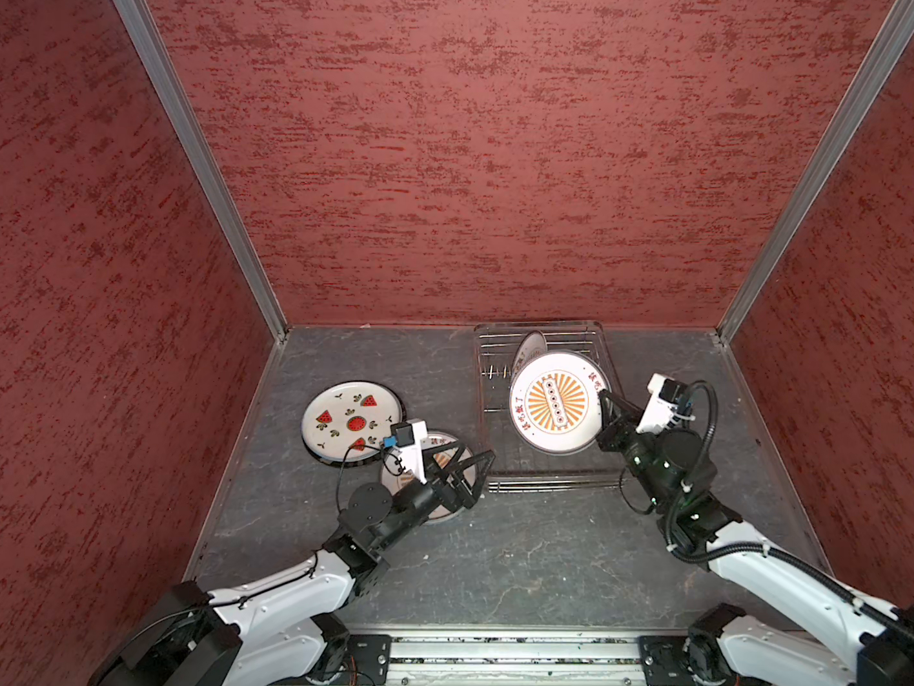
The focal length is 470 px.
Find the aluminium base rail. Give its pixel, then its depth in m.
(421, 663), 0.765 m
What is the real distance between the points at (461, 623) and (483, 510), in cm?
20.5
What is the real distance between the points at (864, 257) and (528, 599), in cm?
85.9
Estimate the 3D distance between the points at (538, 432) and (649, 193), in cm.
56.6
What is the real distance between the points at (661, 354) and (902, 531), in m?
0.582
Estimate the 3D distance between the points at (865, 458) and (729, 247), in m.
0.532
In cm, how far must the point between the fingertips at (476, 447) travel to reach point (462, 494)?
10.3
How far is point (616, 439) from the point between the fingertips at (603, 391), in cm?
10.4
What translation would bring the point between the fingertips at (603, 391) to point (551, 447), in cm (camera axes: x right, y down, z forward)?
-8.6, 9.6, 1.5
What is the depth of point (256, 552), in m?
0.867
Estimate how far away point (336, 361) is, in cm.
117.4
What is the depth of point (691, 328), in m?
1.276
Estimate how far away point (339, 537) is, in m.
0.661
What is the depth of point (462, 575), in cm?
84.5
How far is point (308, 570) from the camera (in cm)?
57.0
